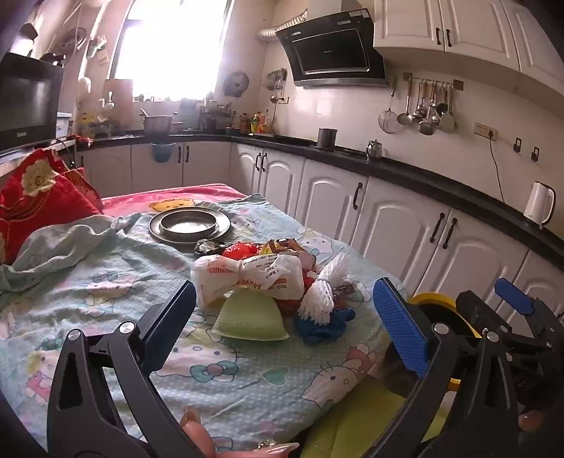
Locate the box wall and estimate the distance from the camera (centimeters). Not in this picture
Point to a black range hood. (331, 49)
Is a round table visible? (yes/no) No
Point to the smaller dish, then give the depth in centimeters. (188, 220), 51.8 centimetres
Find a crumpled blue scrap. Give the pixel, then the depth in centimeters. (324, 323), 25.0 centimetres
